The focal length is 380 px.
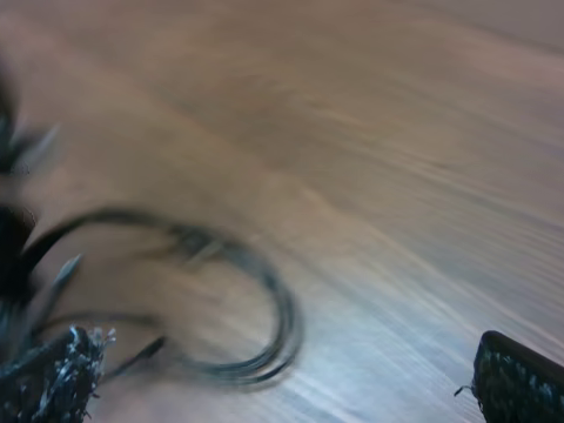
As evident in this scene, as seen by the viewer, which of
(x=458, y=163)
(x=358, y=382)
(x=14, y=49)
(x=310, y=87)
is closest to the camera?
(x=358, y=382)

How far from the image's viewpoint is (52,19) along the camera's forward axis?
70.4cm

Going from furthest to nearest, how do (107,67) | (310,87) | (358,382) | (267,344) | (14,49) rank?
(14,49) → (107,67) → (310,87) → (267,344) → (358,382)

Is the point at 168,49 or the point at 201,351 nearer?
the point at 201,351

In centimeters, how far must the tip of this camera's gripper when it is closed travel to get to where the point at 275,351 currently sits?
30.0

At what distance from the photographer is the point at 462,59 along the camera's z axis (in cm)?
53.0

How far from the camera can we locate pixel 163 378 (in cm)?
37.8

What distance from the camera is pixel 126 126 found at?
54.8cm

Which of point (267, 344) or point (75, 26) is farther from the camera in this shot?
point (75, 26)

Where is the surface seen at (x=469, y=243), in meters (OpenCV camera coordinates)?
(0.201, 0.035, 0.401)

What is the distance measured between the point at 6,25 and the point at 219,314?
0.708m

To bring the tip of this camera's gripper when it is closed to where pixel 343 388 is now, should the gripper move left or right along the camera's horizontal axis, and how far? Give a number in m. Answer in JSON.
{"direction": "right", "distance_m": 0.056}

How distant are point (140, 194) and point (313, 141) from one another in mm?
231

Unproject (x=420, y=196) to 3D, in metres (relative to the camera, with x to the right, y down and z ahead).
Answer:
(0.160, -0.017, 0.435)

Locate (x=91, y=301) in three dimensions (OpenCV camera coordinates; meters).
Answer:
(-0.212, 0.100, 0.427)

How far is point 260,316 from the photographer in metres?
0.394

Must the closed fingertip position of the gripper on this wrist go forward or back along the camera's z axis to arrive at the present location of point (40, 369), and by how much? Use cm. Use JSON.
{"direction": "back", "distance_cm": 2.2}

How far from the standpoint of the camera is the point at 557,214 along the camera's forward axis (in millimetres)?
404

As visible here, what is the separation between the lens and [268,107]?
1.742 feet

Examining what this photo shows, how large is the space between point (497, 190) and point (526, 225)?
49 millimetres

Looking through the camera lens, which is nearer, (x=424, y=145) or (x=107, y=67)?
(x=424, y=145)

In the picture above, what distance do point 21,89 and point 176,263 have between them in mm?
434

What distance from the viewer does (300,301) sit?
39.6 cm

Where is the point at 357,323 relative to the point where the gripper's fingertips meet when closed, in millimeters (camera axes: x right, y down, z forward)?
(74, 78, 283)

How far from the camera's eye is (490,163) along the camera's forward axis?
0.444 metres

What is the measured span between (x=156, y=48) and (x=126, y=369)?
489 millimetres

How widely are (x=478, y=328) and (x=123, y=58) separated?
0.633 m
